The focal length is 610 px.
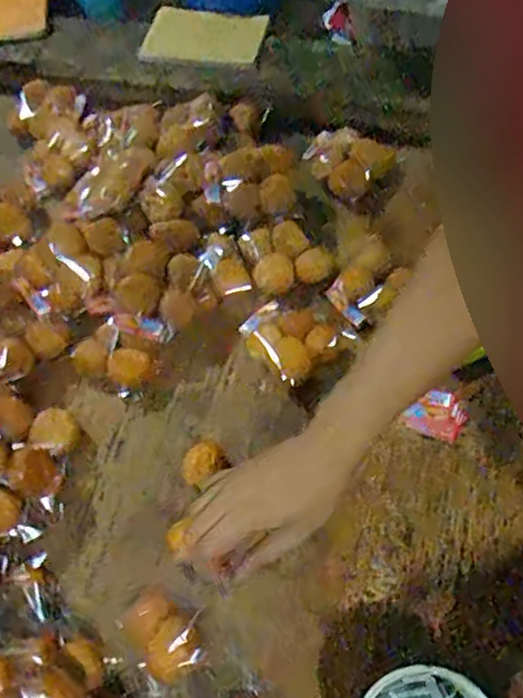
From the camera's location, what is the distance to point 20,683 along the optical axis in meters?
0.473

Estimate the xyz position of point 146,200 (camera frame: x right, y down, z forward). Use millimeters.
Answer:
(-135, -175, 745)

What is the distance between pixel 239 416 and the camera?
2.221 feet

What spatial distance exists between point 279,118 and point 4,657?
0.699 m

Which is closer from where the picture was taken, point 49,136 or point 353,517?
point 353,517

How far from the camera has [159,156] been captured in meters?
0.794

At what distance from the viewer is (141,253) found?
719 mm

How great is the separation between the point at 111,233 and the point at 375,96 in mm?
402

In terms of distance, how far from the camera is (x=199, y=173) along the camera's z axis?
77.6cm

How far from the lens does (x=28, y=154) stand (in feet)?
2.938

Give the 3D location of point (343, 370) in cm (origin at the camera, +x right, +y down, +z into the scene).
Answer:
(9.3, 2.5, 68.4)

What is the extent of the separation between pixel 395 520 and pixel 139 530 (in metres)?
0.263

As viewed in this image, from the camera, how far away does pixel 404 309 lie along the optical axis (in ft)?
2.257

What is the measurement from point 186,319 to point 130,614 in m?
0.319

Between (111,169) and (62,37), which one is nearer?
(111,169)

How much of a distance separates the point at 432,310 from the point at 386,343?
0.065 metres

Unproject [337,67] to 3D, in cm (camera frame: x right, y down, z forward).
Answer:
(10.6, -38.3, 84.2)

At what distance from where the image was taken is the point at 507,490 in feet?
1.919

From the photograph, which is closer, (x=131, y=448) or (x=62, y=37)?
(x=131, y=448)

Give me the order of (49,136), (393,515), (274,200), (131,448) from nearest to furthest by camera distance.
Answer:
(393,515) < (131,448) < (274,200) < (49,136)

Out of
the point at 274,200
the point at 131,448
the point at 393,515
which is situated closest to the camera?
the point at 393,515

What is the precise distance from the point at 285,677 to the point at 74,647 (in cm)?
19.4

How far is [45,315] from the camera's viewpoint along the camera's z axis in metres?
0.719
